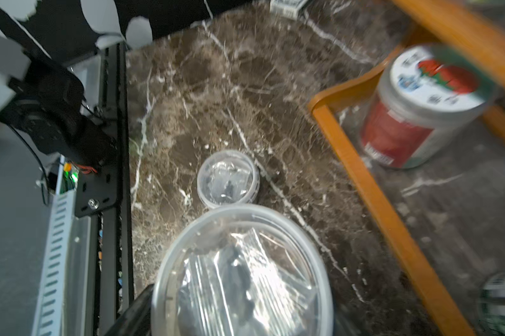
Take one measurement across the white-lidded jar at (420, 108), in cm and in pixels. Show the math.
Physical size ≈ 8.4 cm
Opposite edges: (385, 69), (450, 140)
Size in the image = sqrt((450 - 385)^2 + (140 - 69)^2) = 96 px
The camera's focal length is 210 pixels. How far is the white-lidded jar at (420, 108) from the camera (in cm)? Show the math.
Distance from the camera = focal length * physical size / size in the image = 210 * 8.4 / 96 = 18.4 cm
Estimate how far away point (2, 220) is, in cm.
34.4
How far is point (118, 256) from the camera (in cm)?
29.0
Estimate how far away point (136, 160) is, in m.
0.349
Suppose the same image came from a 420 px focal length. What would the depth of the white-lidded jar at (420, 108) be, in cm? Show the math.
Distance from the camera = focal length * physical size / size in the image = 420 * 8.4 / 96 = 36.8 cm
